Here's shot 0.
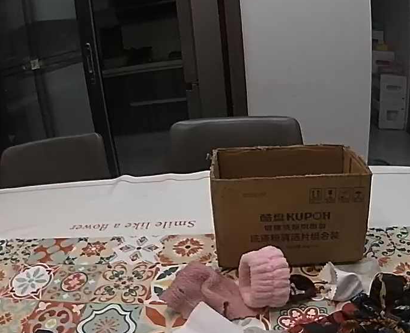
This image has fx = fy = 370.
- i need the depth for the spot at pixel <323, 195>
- 50.2 cm.
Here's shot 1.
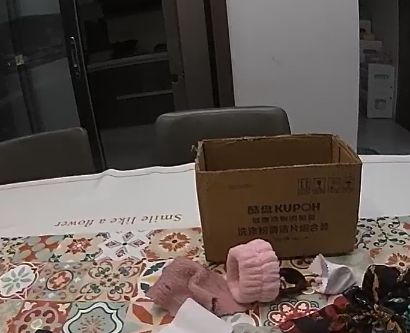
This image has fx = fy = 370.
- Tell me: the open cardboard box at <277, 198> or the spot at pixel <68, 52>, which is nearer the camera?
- The open cardboard box at <277, 198>.
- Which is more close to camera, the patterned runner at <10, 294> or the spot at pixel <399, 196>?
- The patterned runner at <10, 294>.
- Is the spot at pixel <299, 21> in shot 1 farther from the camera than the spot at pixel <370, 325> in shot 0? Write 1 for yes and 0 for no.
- 1
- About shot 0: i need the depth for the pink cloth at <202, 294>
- 48.2 cm.
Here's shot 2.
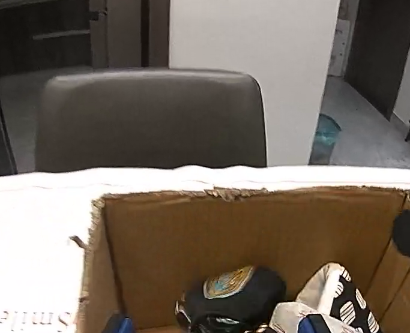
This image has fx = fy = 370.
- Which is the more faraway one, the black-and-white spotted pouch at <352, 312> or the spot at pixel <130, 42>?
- The spot at pixel <130, 42>.
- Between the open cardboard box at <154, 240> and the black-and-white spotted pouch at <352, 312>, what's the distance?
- 15.5 cm.
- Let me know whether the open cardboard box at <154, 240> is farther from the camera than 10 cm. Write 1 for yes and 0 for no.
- 1
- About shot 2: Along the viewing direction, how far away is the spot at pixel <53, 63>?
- 305.5 cm.
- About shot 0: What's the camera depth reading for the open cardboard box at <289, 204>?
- 51.2 cm.
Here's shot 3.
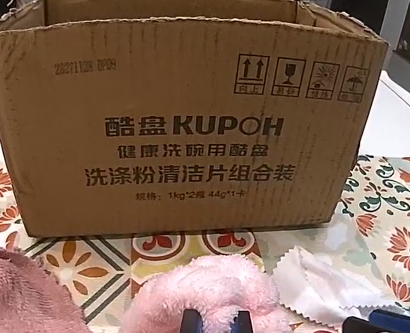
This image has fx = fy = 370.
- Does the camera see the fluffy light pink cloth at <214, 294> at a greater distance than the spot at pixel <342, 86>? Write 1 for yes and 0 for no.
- 0
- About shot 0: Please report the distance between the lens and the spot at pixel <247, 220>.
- 52.8 cm.
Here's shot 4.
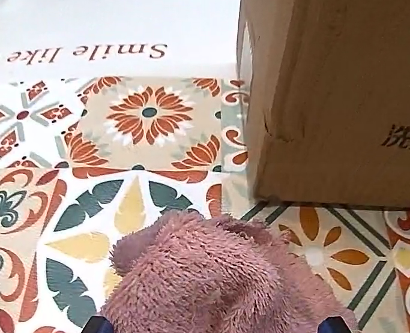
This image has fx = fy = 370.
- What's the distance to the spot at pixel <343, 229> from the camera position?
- 18.2 cm.
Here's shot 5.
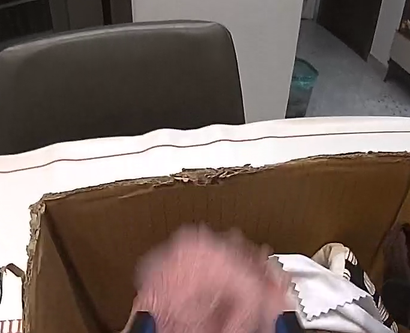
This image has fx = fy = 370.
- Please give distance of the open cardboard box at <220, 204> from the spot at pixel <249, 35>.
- 120.0 cm.
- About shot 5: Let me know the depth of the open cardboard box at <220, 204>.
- 20.0 cm.
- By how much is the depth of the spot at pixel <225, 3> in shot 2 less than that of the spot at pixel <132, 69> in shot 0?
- 243.2 cm.
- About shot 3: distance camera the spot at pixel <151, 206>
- 24.3 cm.
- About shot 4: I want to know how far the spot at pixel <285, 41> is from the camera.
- 12.2 cm.
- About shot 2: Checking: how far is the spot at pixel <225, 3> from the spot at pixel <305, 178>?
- 87.9 cm.
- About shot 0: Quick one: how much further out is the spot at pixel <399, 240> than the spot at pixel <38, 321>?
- 10.0 cm.
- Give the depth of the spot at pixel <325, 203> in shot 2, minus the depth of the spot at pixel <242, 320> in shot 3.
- 14.6 cm.
